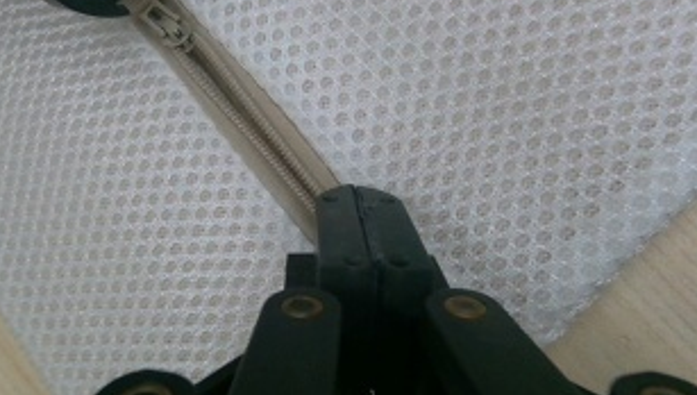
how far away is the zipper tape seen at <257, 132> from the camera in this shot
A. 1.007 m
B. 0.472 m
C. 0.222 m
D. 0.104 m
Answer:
D
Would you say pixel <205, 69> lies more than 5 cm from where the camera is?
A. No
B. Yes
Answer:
B
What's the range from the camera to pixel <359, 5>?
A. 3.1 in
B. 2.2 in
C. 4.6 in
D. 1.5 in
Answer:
C
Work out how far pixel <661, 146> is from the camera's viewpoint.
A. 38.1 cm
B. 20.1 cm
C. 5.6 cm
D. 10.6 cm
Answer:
D
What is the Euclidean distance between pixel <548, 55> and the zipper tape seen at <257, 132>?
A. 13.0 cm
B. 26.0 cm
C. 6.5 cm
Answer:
C
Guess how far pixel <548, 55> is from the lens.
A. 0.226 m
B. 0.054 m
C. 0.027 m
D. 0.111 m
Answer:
D
